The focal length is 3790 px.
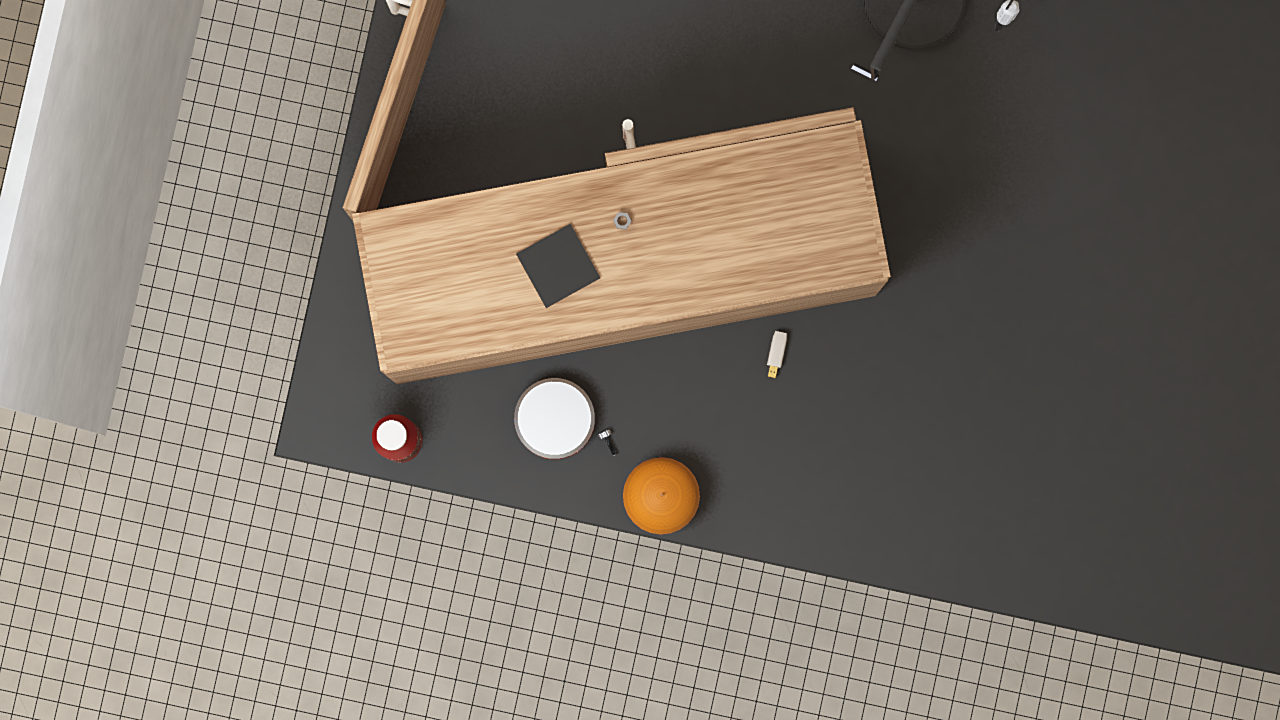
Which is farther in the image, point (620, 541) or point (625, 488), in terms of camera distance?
point (620, 541)

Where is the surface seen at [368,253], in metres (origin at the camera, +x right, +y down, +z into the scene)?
(-0.274, -0.108, 3.827)

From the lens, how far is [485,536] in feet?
15.84

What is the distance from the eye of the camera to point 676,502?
155.28 inches

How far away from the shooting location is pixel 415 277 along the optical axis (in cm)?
382.6

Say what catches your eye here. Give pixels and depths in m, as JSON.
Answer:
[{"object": "bottle", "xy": [397, 438], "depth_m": 3.871}, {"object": "plug", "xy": [776, 352], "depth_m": 4.013}]

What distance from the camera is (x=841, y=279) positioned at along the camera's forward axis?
3.83 m

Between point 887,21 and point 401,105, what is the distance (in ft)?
1.74

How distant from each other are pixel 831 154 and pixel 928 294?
0.870ft

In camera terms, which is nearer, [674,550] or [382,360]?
[382,360]

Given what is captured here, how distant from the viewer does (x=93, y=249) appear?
4420 mm

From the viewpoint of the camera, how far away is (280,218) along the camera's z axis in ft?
15.92

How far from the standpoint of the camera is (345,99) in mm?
4862

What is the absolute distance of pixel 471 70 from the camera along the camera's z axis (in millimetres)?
4043

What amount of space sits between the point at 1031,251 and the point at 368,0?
3.893 feet

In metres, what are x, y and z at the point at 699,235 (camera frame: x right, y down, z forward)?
(0.060, -0.126, 3.829)

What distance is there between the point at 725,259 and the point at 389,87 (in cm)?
38.3

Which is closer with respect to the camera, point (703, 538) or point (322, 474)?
point (703, 538)
